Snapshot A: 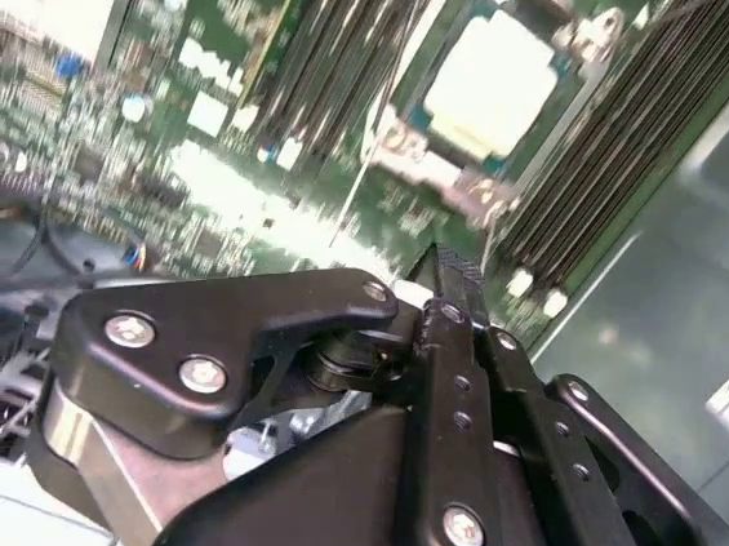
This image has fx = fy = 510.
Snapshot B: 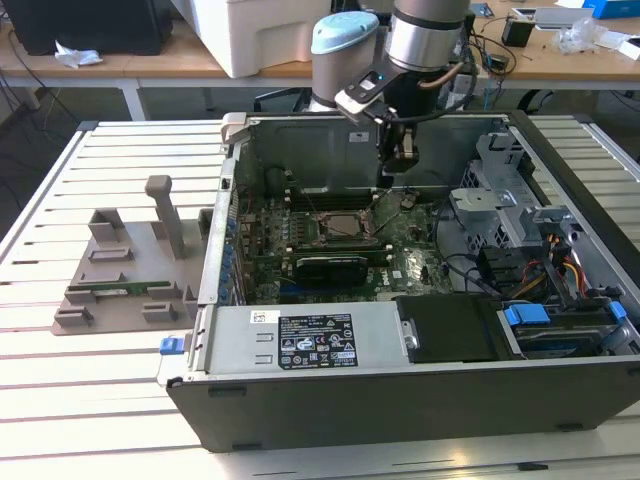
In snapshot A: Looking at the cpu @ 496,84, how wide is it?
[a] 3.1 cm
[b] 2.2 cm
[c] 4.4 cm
[c]
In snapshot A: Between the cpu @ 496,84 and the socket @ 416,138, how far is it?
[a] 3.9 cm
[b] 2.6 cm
[a]
